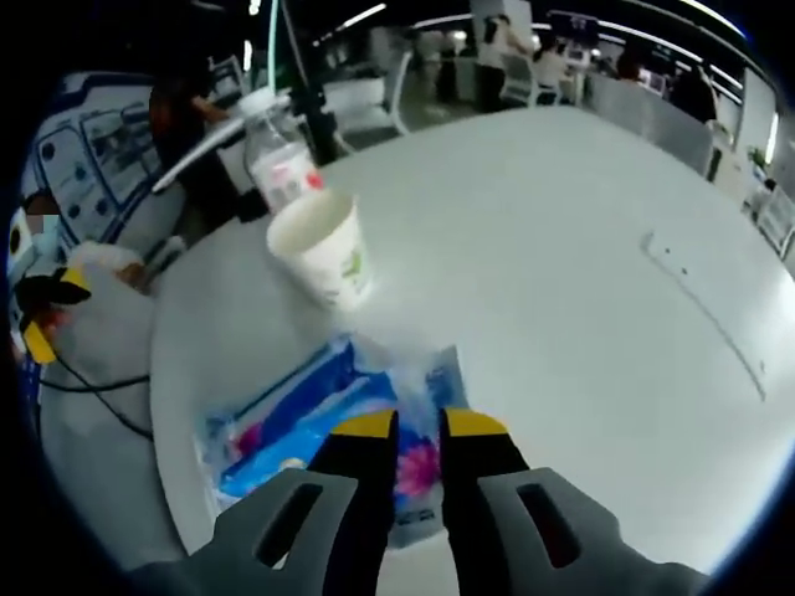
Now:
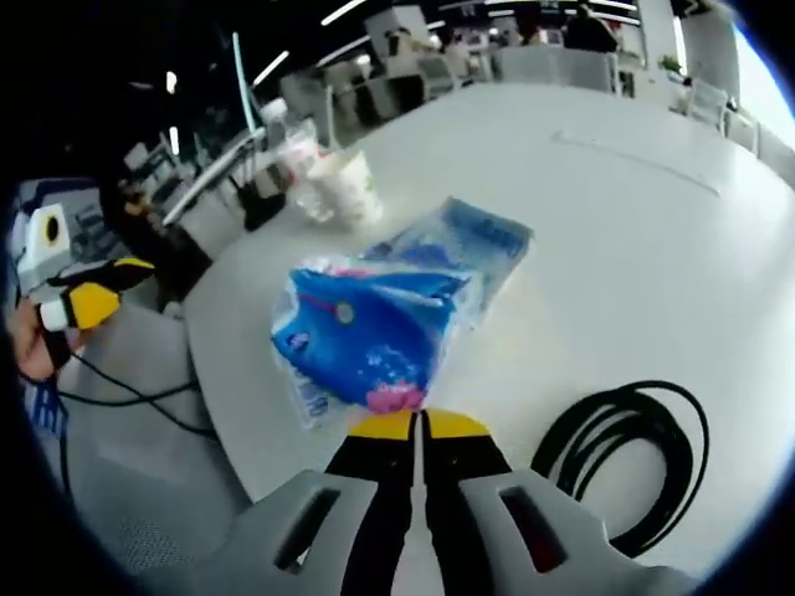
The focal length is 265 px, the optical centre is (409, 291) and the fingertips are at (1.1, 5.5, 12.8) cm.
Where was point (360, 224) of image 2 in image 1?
[334, 309]
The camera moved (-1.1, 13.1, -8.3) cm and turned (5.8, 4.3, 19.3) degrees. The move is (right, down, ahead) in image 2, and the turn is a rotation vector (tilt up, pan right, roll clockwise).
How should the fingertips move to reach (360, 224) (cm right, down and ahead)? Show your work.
Match in image 1: (334, 309)
Lens distortion: small
Without the rotation = (334, 309) rotated by (-5.8, -4.3, -19.3) degrees = (326, 365)
Parallax in y = 365 - 224 = 141 px
Pixels from centre = 365 - 291 = 74 px
Depth = (focal length * move down - pixels from centre * move ahead) / parallax = (265 * 13.1 - 74 * (-8.3)) / 141 = (3471.5 - (-614.2)) / 141 = 4085.7 / 141 = 29.0 cm
Right of the camera: about -5.5 cm
Down from the camera: about -7.7 cm
From the fingertips = (right, down, depth) - fingertips = (-5.5, -7.7, 29.0) - (1.1, 5.5, 12.8) = (-6.6, -13.2, 16.2) cm
Would closing now pinch that exact spot? no
